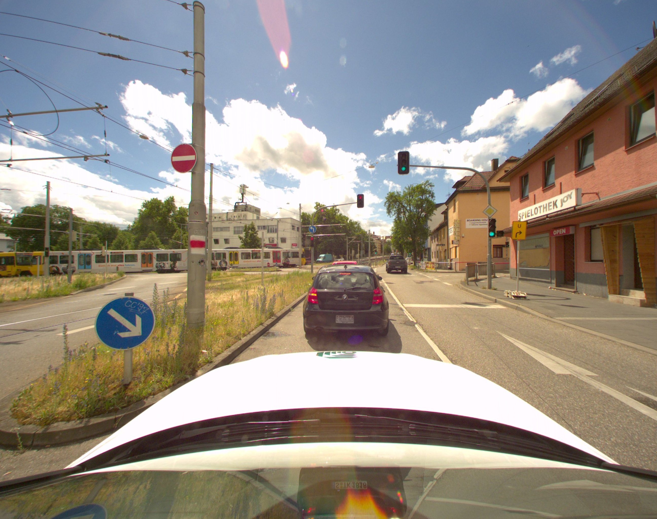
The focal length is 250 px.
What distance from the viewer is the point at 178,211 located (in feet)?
239

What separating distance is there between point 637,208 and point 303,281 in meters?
12.4

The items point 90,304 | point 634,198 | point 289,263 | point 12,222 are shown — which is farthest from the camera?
point 12,222

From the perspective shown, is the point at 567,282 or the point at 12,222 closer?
the point at 567,282

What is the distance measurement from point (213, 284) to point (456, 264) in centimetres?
2462

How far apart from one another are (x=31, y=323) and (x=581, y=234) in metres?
17.9

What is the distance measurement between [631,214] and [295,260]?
4128 cm

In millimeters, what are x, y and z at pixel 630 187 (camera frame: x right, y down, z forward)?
(9237, -2150, 7636)

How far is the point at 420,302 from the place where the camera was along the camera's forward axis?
28.0 ft

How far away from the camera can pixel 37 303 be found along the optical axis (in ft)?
30.4

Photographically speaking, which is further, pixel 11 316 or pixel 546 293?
pixel 546 293

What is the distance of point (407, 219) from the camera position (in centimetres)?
3643

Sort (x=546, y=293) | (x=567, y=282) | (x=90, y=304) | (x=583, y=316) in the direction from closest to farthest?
(x=583, y=316) < (x=90, y=304) < (x=546, y=293) < (x=567, y=282)

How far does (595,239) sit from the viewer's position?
30.0 ft

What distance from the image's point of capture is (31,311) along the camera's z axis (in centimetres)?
777

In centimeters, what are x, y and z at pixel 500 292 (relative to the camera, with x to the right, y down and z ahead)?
(674, 136, 989)

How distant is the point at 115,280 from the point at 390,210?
3312cm

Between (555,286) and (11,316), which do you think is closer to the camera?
(11,316)

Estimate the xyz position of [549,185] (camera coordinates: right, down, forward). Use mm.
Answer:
(10110, -3326, 11476)

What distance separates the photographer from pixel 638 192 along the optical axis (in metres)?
6.80

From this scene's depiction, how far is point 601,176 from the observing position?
342 inches

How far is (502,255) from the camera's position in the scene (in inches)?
1022

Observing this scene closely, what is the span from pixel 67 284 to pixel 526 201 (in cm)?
2453
